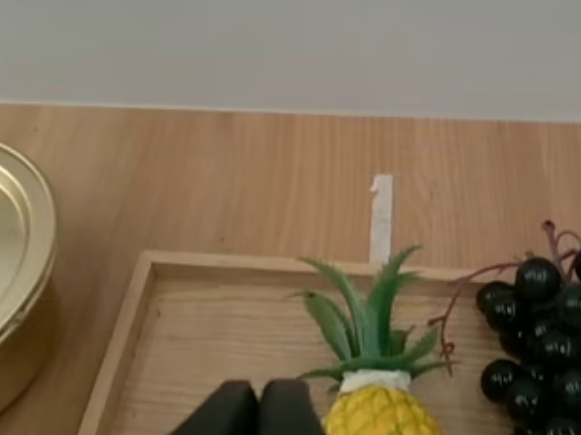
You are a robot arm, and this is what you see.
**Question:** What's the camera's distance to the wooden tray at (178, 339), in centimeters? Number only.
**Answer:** 38.3

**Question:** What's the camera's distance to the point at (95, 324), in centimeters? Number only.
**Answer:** 40.5

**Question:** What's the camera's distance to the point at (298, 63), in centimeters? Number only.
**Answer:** 48.0

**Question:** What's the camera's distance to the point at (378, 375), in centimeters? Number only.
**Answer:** 30.7

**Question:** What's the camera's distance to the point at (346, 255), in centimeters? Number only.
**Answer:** 42.5

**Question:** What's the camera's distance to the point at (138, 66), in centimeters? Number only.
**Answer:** 50.0

